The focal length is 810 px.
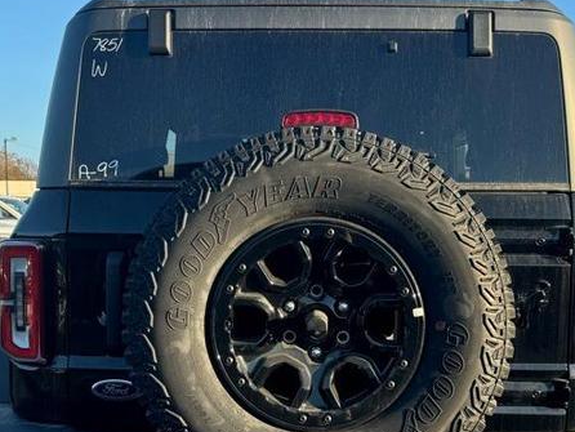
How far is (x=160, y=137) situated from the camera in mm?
2699

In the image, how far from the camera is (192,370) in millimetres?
2123

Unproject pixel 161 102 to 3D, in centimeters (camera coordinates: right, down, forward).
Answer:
(-42, -37, 273)

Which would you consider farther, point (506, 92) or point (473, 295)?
point (506, 92)

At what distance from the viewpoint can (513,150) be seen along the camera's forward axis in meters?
2.66

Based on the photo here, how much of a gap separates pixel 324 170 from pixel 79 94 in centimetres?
100

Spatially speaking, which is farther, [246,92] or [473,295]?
[246,92]

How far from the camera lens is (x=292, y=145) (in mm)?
2204

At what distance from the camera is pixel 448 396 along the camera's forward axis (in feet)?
6.98

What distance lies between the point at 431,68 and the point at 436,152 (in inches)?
11.2

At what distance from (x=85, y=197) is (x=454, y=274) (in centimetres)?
116

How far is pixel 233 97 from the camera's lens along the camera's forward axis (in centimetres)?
274

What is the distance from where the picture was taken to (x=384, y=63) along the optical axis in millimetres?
2745

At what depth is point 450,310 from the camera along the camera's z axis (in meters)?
2.13

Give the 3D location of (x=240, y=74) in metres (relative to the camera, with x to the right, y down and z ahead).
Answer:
(-0.16, -0.47, 2.75)

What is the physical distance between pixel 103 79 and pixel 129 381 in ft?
3.31

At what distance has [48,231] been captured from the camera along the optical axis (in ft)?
8.20

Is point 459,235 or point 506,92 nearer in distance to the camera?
point 459,235

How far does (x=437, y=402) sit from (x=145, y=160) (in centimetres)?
122

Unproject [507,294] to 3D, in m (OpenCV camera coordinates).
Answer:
(0.60, 0.22, 2.20)

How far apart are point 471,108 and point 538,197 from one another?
0.39 metres
